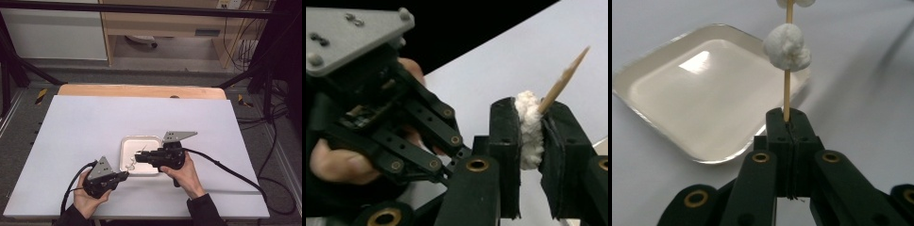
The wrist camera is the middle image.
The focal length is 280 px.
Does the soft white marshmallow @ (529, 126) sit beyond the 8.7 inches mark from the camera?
No
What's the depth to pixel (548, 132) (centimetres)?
8.7 centimetres
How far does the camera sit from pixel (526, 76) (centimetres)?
36.5 centimetres
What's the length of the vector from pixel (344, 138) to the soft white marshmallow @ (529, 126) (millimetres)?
122 millimetres
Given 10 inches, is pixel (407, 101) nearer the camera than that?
Yes
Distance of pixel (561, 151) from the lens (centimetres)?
7.3 centimetres
